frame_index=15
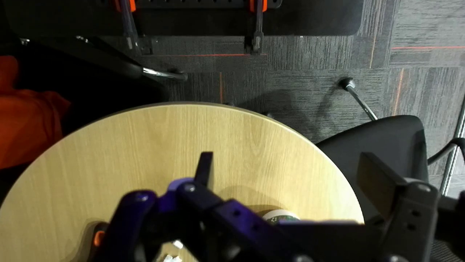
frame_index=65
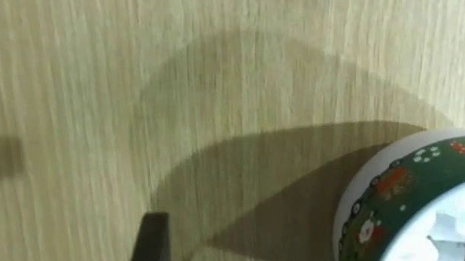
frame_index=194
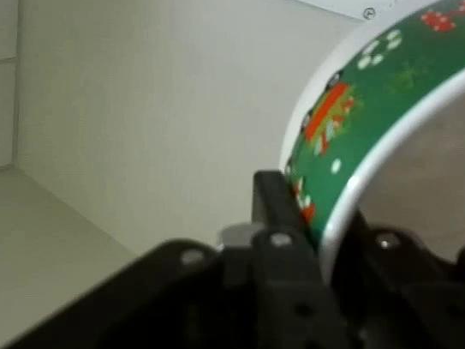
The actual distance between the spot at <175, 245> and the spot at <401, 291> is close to 4 centimeters.
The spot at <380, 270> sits 12 centimeters from the camera.
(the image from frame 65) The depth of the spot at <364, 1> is 27 centimeters.
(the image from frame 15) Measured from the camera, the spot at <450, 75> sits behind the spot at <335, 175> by 79 centimeters.
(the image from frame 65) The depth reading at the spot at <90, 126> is 28 centimeters.
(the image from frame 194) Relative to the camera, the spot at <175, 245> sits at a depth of 12 centimeters.
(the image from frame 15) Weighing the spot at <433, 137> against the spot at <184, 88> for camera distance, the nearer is the spot at <184, 88>.
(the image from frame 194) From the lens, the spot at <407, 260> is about 12 centimeters away.
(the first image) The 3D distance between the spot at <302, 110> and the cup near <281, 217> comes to 90 centimeters.
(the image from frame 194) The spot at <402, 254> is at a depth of 13 centimeters.
